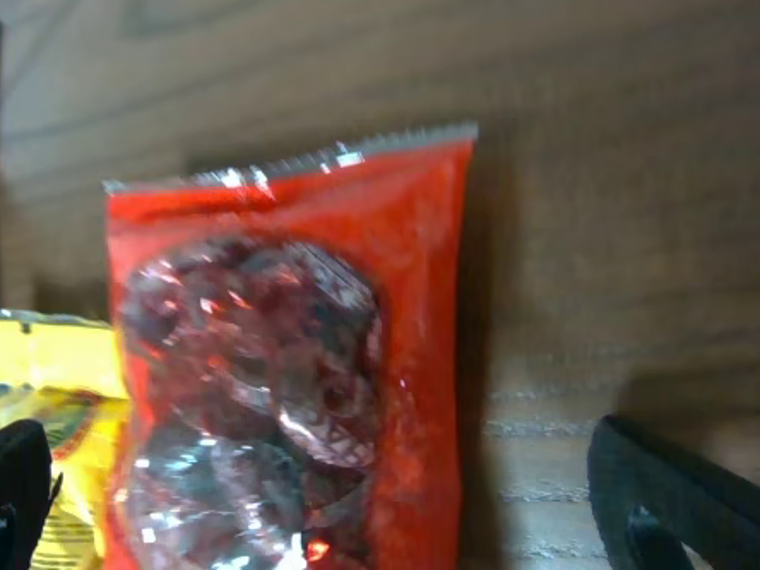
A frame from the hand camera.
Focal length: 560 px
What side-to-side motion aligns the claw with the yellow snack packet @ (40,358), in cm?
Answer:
9.6 cm left
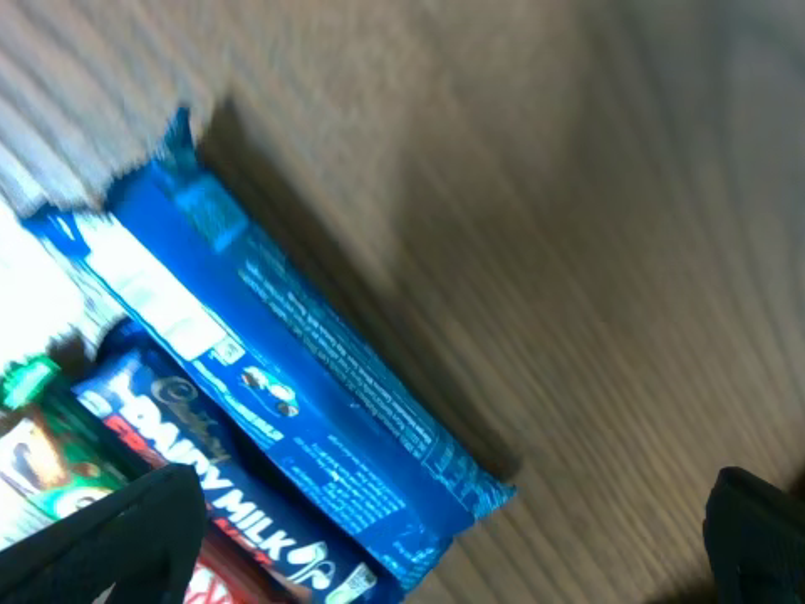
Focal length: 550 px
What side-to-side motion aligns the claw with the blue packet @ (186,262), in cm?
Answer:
6.8 cm left
